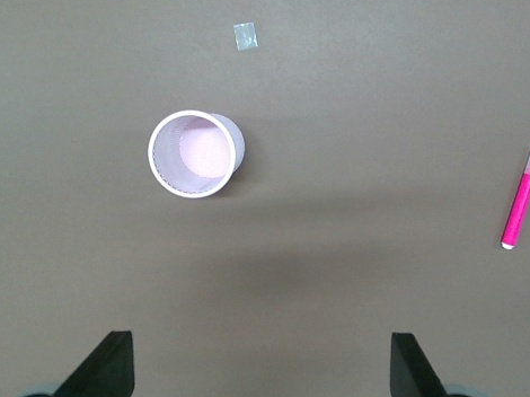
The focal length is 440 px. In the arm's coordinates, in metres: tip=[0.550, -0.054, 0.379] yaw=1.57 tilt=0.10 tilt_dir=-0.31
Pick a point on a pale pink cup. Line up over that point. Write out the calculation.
Pale pink cup: at (195, 153)
Spot straight below the gripper: (292, 172)
Offset right in the picture: about -0.116 m
Offset up in the picture: about 0.025 m
Picture right, in the arm's axes = (cos(yaw), sin(yaw)) = (cos(1.57), sin(1.57)) = (0.001, 1.000)
Picture up, in the arm's axes = (-sin(yaw), cos(yaw)) = (-1.000, 0.001)
Move = offset right * picture right + offset up * picture up = -0.116 * (0.001, 1.000) + 0.025 * (-1.000, 0.001) = (-0.025, -0.116) m
Target = tip + move = (0.550, -0.054) + (-0.025, -0.116) = (0.525, -0.170) m
Distance to move = sqrt((-0.025)^2 + (-0.116)^2) = 0.119 m
Lined up to begin with (within 0.02 m)? 0.119 >= 0.02, so no
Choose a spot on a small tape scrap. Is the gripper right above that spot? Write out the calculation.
Small tape scrap: at (246, 37)
Spot straight below the gripper: (292, 172)
Offset right in the picture: about -0.051 m
Offset up in the picture: about 0.161 m
Picture right, in the arm's axes = (cos(yaw), sin(yaw)) = (cos(1.57), sin(1.57)) = (0.001, 1.000)
Picture up, in the arm's axes = (-sin(yaw), cos(yaw)) = (-1.000, 0.001)
Move = offset right * picture right + offset up * picture up = -0.051 * (0.001, 1.000) + 0.161 * (-1.000, 0.001) = (-0.161, -0.051) m
Target = tip + move = (0.550, -0.054) + (-0.161, -0.051) = (0.389, -0.105) m
Distance to move = sqrt((-0.161)^2 + (-0.051)^2) = 0.169 m
Lined up (within 0.02 m)? 0.169 >= 0.02, so no
